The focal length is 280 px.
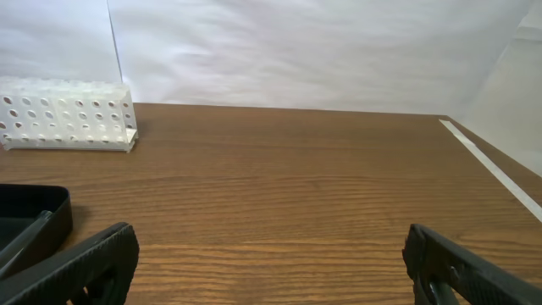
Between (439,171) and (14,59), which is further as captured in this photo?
(14,59)

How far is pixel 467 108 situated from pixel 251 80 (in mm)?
538

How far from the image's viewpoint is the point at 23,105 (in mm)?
391

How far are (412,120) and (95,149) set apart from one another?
654 mm

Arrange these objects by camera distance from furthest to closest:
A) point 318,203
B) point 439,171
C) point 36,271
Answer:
point 439,171, point 318,203, point 36,271

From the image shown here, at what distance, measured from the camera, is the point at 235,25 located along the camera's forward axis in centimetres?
53.9

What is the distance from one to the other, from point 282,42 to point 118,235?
0.540m

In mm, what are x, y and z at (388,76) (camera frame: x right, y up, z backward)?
(266, 176, -619)

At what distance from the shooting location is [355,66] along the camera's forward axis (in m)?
0.598

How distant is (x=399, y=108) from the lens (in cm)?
66.7

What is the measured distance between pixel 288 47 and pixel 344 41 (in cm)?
11.5

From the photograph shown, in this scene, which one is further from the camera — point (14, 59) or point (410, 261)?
point (14, 59)

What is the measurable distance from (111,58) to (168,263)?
453 millimetres

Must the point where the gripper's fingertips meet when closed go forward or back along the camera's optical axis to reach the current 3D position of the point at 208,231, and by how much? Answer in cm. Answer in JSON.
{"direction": "forward", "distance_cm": 22.0}

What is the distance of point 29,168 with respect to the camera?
38.5cm

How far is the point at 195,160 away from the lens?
0.437 metres

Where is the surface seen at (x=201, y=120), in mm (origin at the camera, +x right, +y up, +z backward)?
(-137, 69, -554)

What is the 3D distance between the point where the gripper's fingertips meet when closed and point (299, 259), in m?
0.217

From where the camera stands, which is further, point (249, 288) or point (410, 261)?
point (249, 288)

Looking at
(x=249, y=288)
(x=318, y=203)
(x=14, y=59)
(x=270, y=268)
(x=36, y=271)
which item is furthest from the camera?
(x=14, y=59)

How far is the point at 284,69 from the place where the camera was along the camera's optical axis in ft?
1.944

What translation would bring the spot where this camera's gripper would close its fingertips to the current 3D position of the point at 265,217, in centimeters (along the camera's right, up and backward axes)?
(-0.5, -4.7, -24.8)

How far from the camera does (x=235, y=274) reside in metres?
0.278

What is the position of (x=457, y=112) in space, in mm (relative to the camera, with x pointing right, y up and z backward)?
(471, 107, -689)

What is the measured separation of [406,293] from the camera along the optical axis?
27.5 cm

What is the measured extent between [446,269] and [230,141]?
44.2 cm

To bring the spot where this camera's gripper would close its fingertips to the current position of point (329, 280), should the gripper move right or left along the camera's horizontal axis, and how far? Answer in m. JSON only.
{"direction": "right", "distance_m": 0.061}
